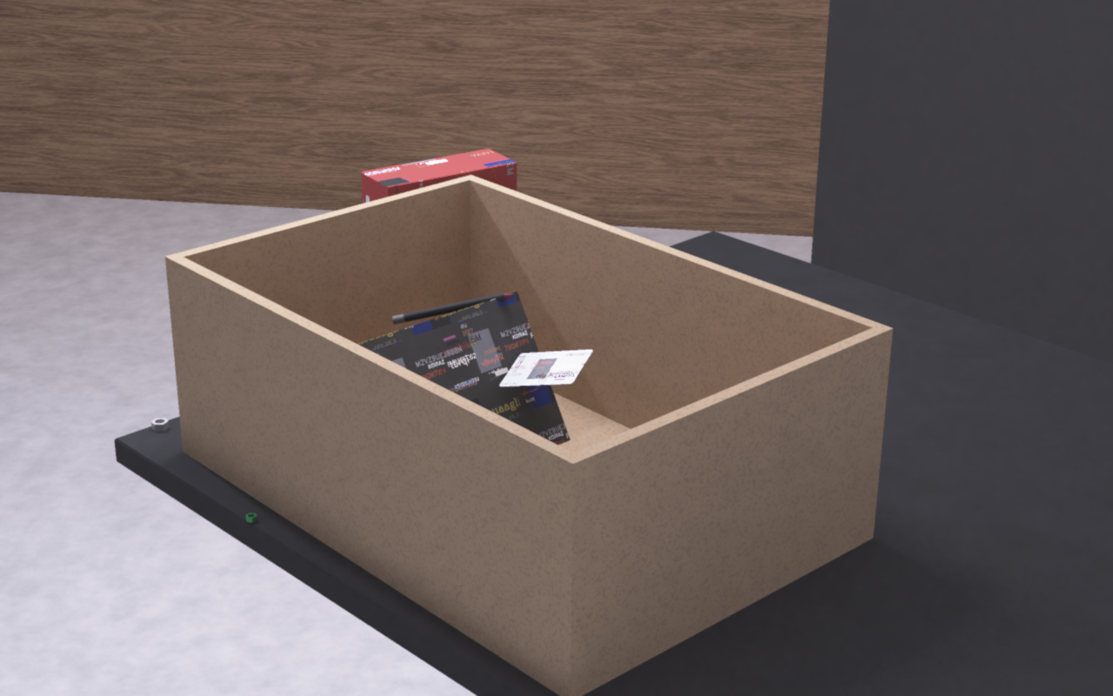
Between the spot at x=873, y=95 and the pen near x=448, y=308, the lens is nearest to the pen near x=448, y=308.
The distance from the camera to the card near x=546, y=368 is 1.7 meters.
The estimated distance from the spot at x=376, y=483 to the pen near x=448, y=308 is 0.3 meters.
From the viewpoint of this photo, the spot at x=929, y=243 is 3.5 meters away.
The camera is separated from the spot at x=376, y=483 by 1.5 meters.
The range from the camera to the spot at x=554, y=449 is 1.3 meters.
